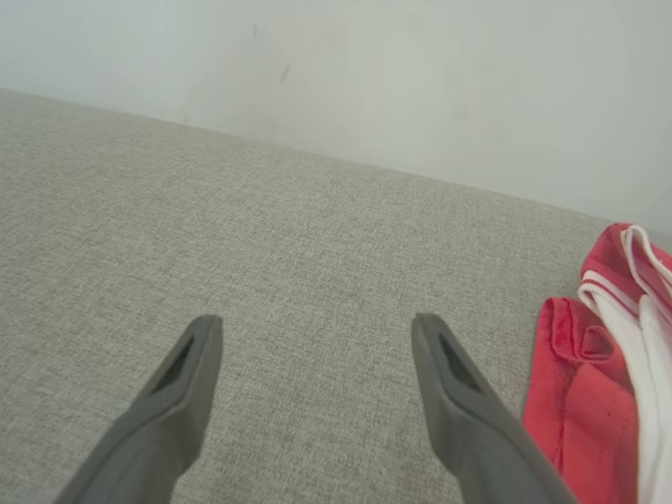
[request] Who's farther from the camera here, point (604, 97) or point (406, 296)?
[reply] Point (604, 97).
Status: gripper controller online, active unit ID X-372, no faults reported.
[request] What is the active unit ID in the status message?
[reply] X-372
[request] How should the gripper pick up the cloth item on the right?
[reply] Pinch a raised fold of the fabric gently and lift it slowly so it doesn't snag.
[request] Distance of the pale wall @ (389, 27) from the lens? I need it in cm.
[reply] About 42.2 cm.
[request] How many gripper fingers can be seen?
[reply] Two
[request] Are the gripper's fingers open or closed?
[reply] The gripper's fingers are open, with a gap between them.
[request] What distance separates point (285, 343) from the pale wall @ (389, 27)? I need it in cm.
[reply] About 34.7 cm.
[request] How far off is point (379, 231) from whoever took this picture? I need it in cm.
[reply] About 23.5 cm.
